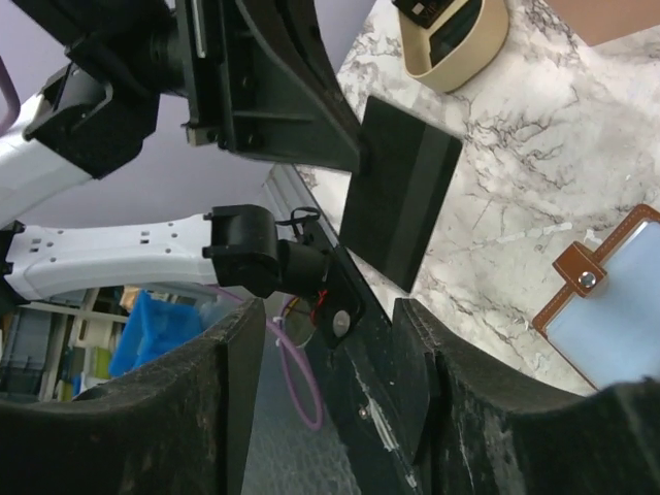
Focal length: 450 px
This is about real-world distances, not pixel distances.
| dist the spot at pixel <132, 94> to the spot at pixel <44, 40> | 15 inches. |
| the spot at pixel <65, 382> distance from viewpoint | 87 inches. |
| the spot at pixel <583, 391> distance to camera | 11 inches. |
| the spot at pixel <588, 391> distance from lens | 11 inches. |
